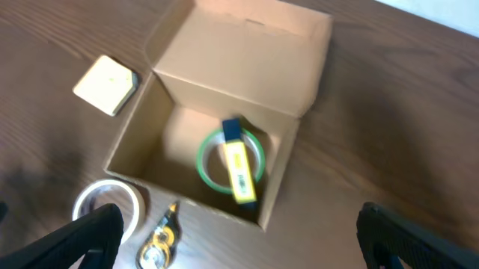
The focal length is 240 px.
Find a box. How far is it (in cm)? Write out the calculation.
Position in the image: (235, 51)
Edge pixels: (151, 73), (299, 123)
Span in the image = √((299 − 151)² + (123 − 73)²) = 156 px
Actual span ≈ 19.4 cm
Depth = focal length × actual span / span in the image = 240 × 19.4 / 156 = 29.8 cm
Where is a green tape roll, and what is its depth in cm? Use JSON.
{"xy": [215, 139], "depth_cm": 34.5}
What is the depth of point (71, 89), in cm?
40.6
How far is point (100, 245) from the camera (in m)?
0.083
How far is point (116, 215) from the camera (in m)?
0.092
